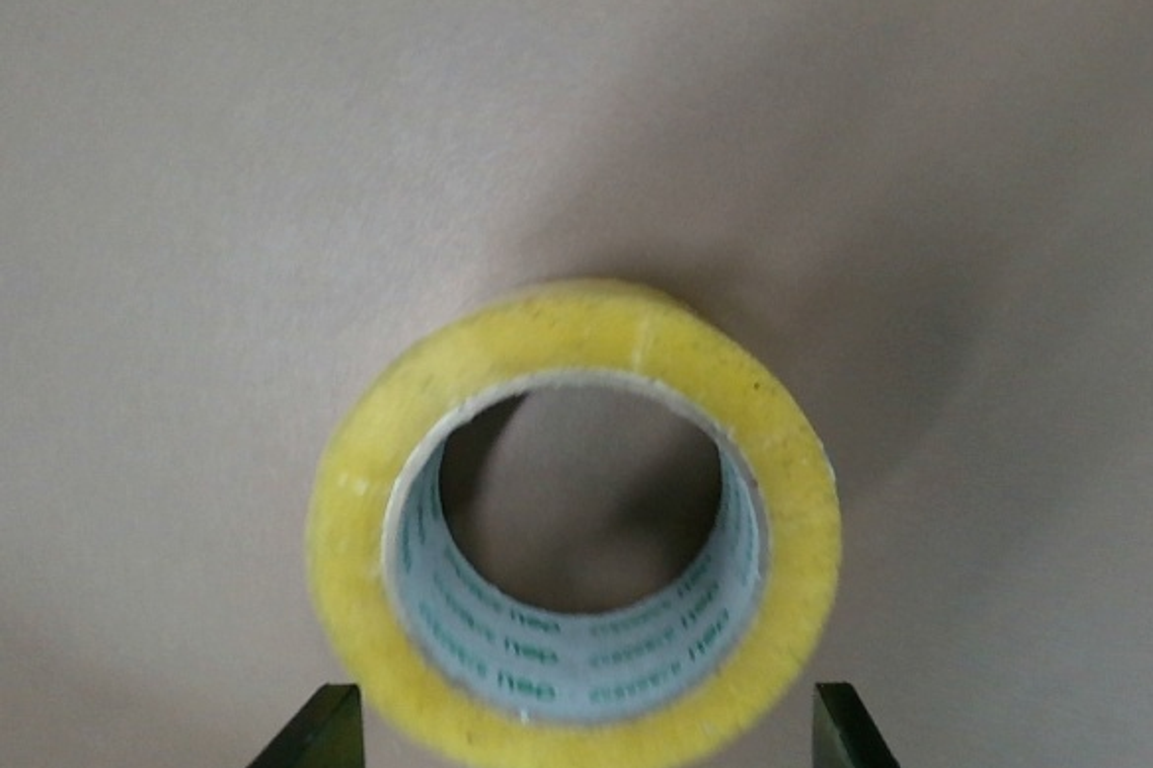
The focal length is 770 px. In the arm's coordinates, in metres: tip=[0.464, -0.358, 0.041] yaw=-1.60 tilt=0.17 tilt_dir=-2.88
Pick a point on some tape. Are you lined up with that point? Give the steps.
Tape: pixel (528, 693)
Where the gripper would land: (590, 672)
Error right in the image ~ -0.014 m
Error up in the image ~ -0.001 m
Image right, in the arm's axes = (cos(yaw), sin(yaw)) = (cos(-1.60), sin(-1.60)) = (-0.029, -1.000)
Image up, in the arm's axes = (-sin(yaw), cos(yaw)) = (1.000, -0.029)
Move = error right * image right + error up * image up = -0.014 * (-0.029, -1.000) + (-0.001) * (1.000, -0.029) = (-0.001, 0.014) m
Target = tip + move = (0.464, -0.358) + (-0.001, 0.014) = (0.463, -0.344) m
Length of the move = sqrt((-0.001)**2 + 0.014**2) = 0.014 m
Lined up (within 0.02 m)? 0.014 < 0.02, so yes
